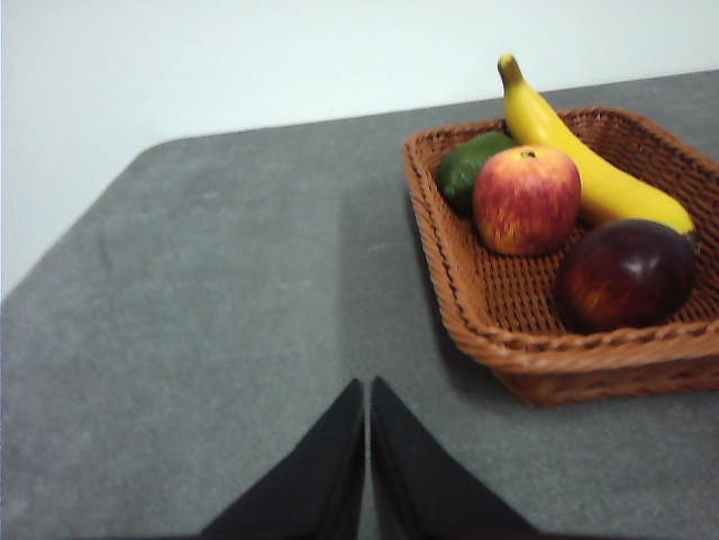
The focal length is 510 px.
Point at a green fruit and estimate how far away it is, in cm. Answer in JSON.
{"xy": [461, 165], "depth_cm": 38.2}
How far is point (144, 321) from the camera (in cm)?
35.6
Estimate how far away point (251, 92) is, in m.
0.671
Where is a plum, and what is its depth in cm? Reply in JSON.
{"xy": [627, 275], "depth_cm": 24.8}
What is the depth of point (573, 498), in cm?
21.7
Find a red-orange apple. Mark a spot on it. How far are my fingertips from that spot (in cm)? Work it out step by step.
Where the fingertips would meet: at (371, 393), depth ≈ 12.3 cm
Red-orange apple: at (528, 186), depth ≈ 31.5 cm
Forward = object depth - fingertip depth = 31.5 - 12.3 = 19.2 cm
Right of the fingertips ≈ 9.8 cm
Down from the fingertips ≈ -8.2 cm
Distance = √(forward² + right² + down²) = √(19.2² + 9.8² + (-8.2)²) = 23.1 cm
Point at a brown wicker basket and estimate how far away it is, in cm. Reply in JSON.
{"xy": [492, 297], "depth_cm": 31.8}
